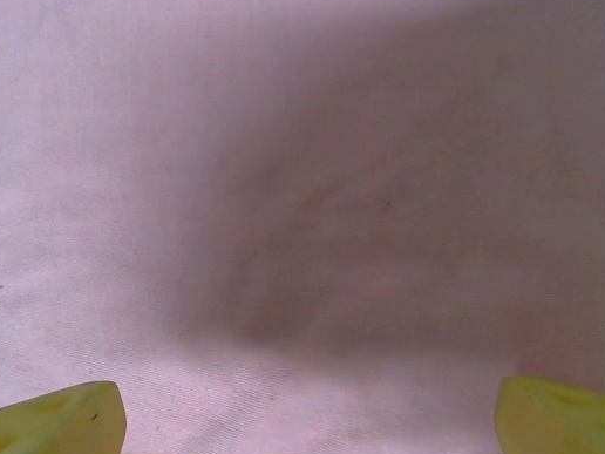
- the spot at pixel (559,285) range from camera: 10.1 centimeters
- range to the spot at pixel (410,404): 11.0 centimeters
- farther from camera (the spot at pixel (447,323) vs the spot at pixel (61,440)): The spot at pixel (447,323)
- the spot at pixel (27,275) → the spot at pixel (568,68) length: 15.3 centimeters
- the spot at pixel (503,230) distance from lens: 10.3 centimeters
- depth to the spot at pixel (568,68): 9.9 centimeters
